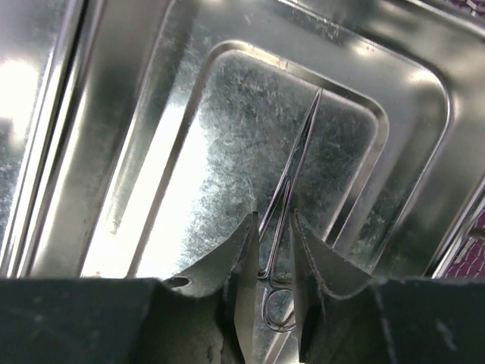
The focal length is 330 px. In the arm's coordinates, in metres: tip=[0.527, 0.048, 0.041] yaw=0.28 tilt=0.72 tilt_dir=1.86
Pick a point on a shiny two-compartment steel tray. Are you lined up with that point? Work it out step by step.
Shiny two-compartment steel tray: pixel (199, 73)
Spot straight below the gripper: (274, 209)
Error right in the picture ≈ -0.036 m
Error up in the picture ≈ 0.067 m
Picture right, in the arm's axes = (cos(yaw), sin(yaw)) = (cos(0.28), sin(0.28)) = (0.961, 0.276)
Picture up, in the arm's axes = (-sin(yaw), cos(yaw)) = (-0.276, 0.961)
Move = error right × picture right + error up × picture up = -0.036 × (0.961, 0.276) + 0.067 × (-0.276, 0.961) = (-0.053, 0.054) m
New position = tip + move = (0.527, 0.048) + (-0.053, 0.054) = (0.474, 0.102) m
Distance to move = √((-0.053)² + 0.054²) = 0.076 m
Lined up (within 0.02 m)? 0.076 ≥ 0.02, so no
